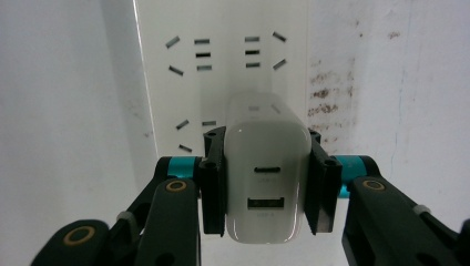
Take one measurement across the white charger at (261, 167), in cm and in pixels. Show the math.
Physical size ≈ 2.8 cm
Opposite edges: (227, 167), (307, 167)
Size in the image = 307 - 227 = 80 px
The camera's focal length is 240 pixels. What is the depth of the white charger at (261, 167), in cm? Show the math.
Distance = focal length * physical size / size in the image = 240 * 2.8 / 80 = 8.4 cm
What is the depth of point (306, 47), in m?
0.126
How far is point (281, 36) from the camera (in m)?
0.123
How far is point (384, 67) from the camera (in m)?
0.163
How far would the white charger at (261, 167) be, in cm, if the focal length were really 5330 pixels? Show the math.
Distance = focal length * physical size / size in the image = 5330 * 2.8 / 80 = 186.5 cm
